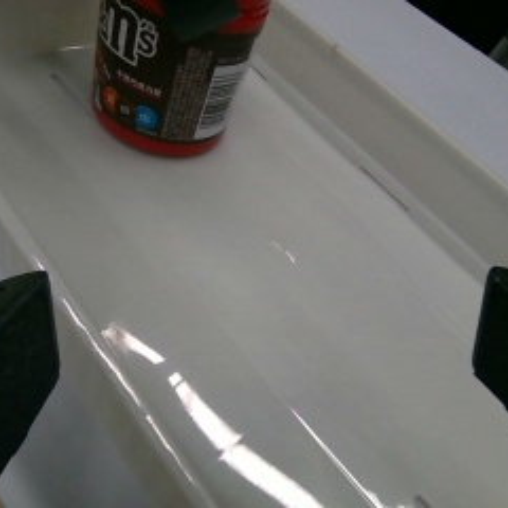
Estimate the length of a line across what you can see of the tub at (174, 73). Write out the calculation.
Actual size: about 6.2 cm
Opposite edges: (93, 70), (239, 80)
Apparent size = sqrt((239 - 93)^2 + (80 - 70)^2) = 146 px
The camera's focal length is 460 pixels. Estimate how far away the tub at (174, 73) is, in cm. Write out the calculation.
Distance = focal length * actual size / apparent size = 460 * 6.2 / 146 = 19.5 cm
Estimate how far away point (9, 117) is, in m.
0.196
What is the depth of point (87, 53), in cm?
23.9
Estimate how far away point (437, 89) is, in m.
0.353
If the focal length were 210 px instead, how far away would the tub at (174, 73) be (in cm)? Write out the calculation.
Distance = focal length * actual size / apparent size = 210 * 6.2 / 146 = 8.9 cm
